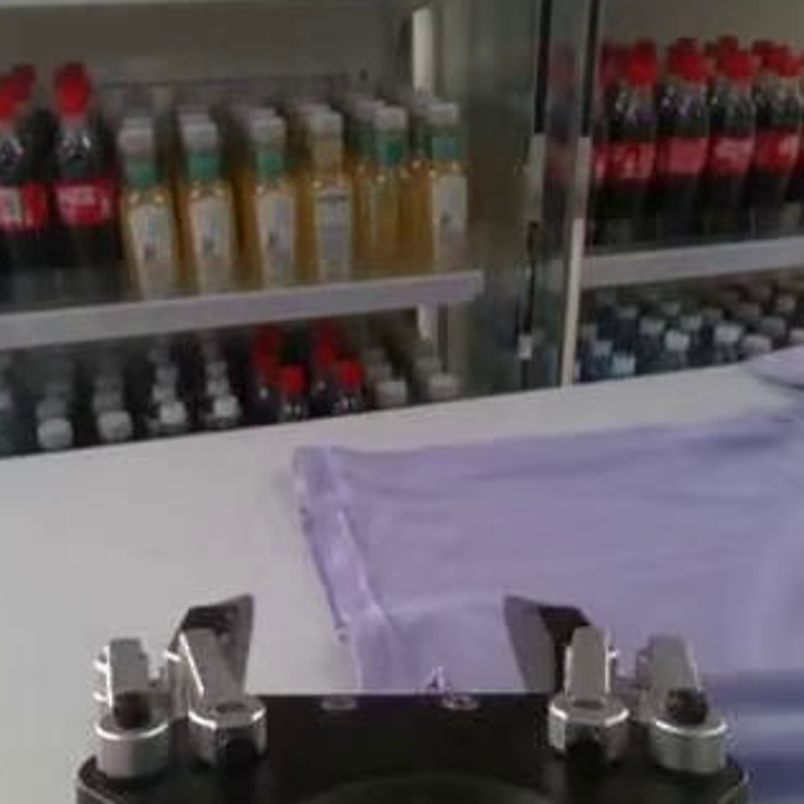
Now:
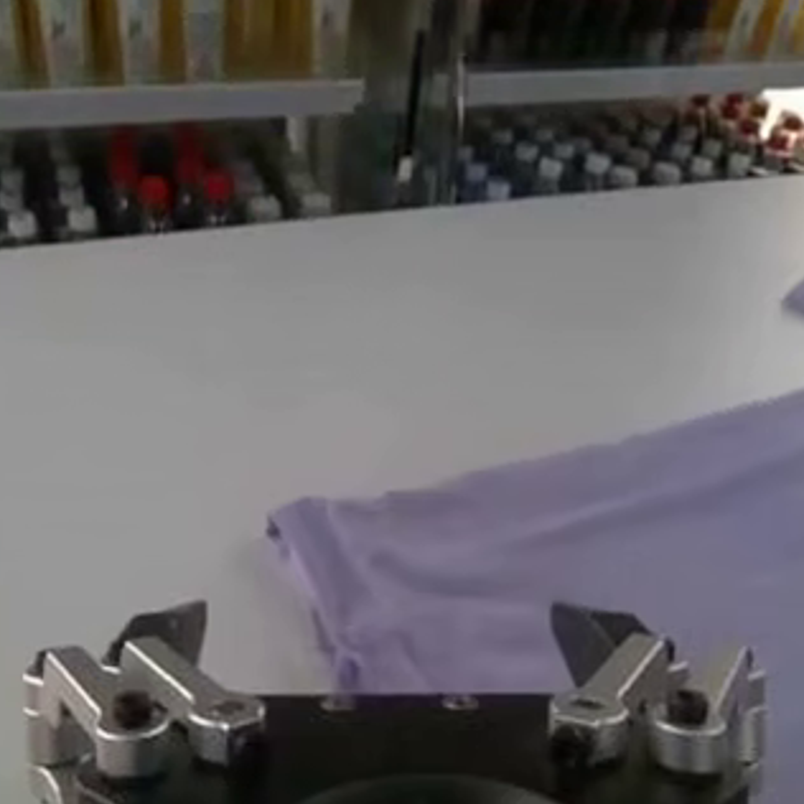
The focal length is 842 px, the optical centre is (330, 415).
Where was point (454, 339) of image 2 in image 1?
[537, 514]
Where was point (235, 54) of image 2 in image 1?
[363, 257]
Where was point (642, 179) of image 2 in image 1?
[776, 345]
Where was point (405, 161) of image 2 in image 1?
[525, 340]
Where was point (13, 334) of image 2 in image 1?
[140, 514]
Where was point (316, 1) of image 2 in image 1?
[435, 206]
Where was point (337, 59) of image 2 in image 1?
[456, 255]
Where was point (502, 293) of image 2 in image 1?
[590, 469]
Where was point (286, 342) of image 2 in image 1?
[377, 518]
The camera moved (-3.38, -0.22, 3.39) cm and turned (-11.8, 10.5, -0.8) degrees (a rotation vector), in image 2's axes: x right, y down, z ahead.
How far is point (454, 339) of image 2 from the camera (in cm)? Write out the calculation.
Same point in image 1: (537, 514)
Lens distortion: small
With the camera's turn undone = (537, 514) rotated by (11.8, -10.5, 0.8) degrees = (378, 341)
Parallax in x = 378 - 454 = -76 px
Pixels from centre = 378 - 330 = 48 px
Depth = (focal length × move right - pixels from centre × move ahead) / parallax = (842 × (-3.38) - 48 × 3.39) / (-76) = (-2845.96 - 162.72) / (-76) = -3008.68 / (-76) = 39.6 cm
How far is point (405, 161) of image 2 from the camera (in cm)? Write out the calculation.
Same point in image 1: (525, 340)
Lens distortion: small
With the camera's turn undone = (525, 340) rotated by (11.8, -10.5, 0.8) degrees = (374, 165)
Parallax in x = 374 - 405 = -31 px
Pixels from centre = 374 - 330 = 44 px
Depth = (focal length × move right - pixels from centre × move ahead) / parallax = (842 × (-3.38) - 44 × 3.39) / (-31) = (-2845.96 - 149.16) / (-31) = -2995.12 / (-31) = 96.6 cm
